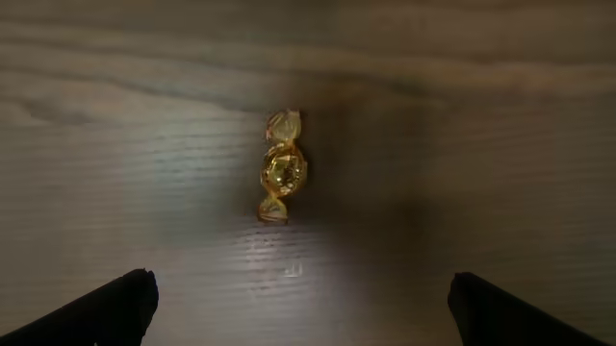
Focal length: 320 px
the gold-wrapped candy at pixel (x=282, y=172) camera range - 6.2 inches
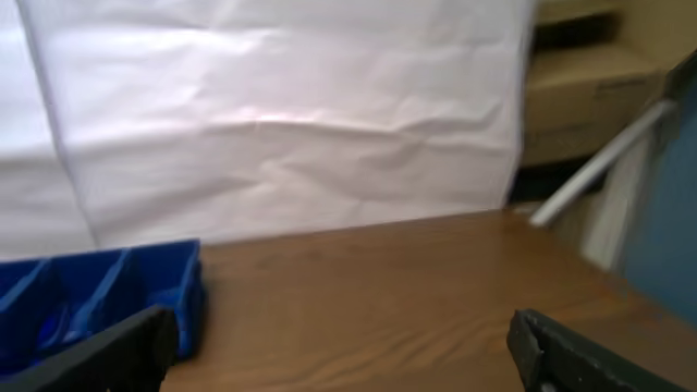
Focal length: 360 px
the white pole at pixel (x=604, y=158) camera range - 35.1 inches
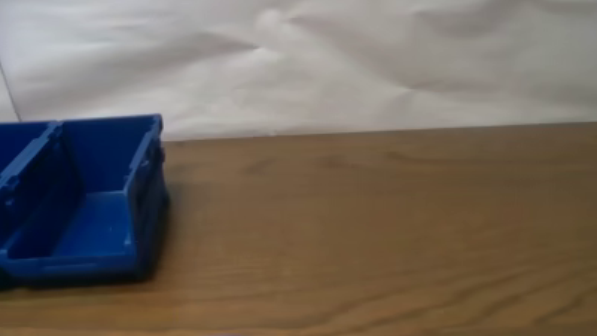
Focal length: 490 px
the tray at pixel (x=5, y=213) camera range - 13.8 inches
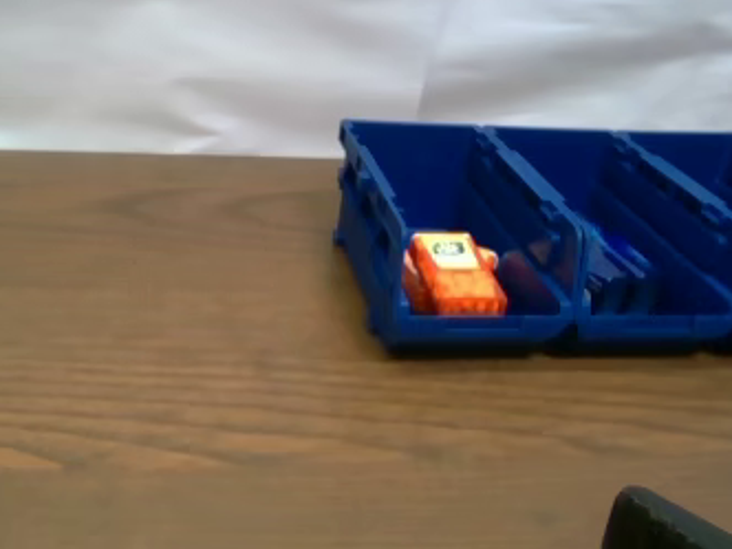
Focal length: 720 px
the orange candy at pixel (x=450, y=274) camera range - 16.0 inches
